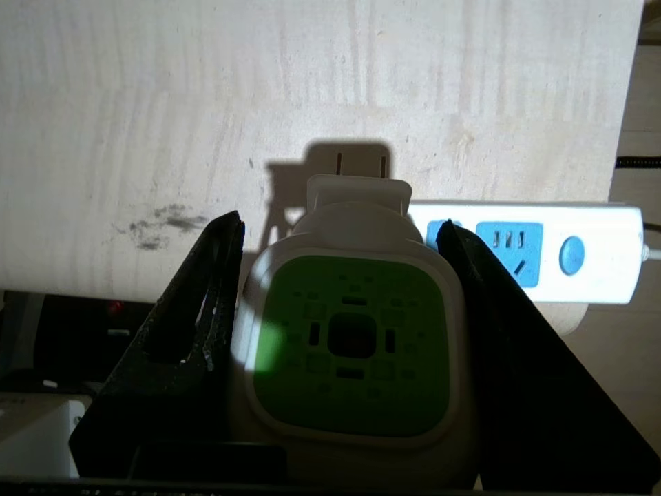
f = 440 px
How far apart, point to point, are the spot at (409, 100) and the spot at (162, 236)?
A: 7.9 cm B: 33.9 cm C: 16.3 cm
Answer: C
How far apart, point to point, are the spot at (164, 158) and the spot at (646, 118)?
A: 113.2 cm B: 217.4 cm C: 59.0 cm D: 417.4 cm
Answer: A
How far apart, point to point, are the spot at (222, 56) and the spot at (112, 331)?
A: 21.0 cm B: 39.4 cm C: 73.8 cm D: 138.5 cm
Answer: C
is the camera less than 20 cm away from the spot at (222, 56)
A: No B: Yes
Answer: A
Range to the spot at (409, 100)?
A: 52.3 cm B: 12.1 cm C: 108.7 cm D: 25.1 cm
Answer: D
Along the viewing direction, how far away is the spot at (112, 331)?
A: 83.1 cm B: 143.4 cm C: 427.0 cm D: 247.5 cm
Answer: A
